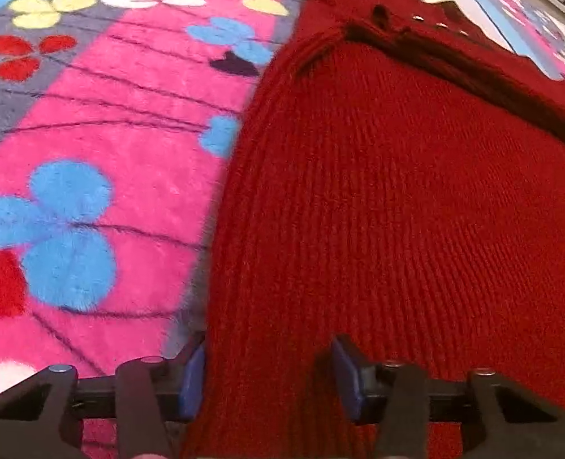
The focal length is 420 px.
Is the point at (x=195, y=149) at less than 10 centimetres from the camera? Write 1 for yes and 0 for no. 0
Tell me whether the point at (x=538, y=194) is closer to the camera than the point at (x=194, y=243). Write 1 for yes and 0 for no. 0
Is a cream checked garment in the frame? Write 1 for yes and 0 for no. 0
